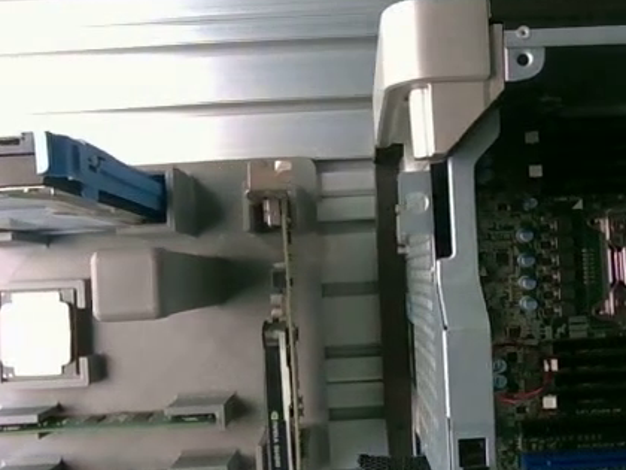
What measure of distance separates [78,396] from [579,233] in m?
0.327

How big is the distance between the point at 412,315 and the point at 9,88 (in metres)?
0.299

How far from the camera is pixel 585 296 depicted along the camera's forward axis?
1.134ft

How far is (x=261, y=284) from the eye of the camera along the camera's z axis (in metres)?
0.369

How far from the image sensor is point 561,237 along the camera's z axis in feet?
1.128

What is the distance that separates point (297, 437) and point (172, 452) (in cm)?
11.3

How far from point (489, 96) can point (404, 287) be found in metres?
0.168

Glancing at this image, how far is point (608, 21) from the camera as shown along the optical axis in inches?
8.23

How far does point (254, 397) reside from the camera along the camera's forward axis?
0.364 m

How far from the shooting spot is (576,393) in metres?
0.340

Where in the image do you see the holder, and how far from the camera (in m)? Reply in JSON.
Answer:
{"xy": [158, 284], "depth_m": 0.239}

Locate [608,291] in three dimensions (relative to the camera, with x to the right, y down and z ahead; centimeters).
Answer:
(18.1, 3.4, 34.2)

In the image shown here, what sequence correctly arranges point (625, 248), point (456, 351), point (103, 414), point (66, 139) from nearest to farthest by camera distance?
1. point (456, 351)
2. point (66, 139)
3. point (625, 248)
4. point (103, 414)

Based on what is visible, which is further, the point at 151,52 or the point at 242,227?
the point at 151,52

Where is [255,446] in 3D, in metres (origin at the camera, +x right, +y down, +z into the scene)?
(-0.035, 0.131, 0.361)

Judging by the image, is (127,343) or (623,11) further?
(127,343)

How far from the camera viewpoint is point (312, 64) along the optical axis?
39.1cm

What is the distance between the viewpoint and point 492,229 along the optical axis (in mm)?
353
